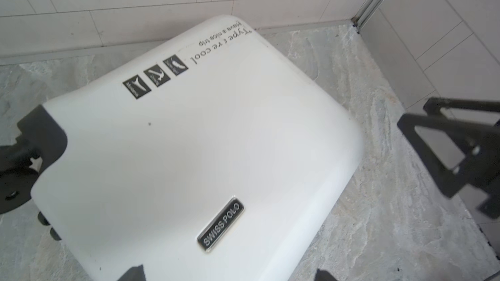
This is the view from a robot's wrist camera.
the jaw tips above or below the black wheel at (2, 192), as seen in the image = below
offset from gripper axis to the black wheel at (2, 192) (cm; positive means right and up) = (-23, -5)
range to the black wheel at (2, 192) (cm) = 23
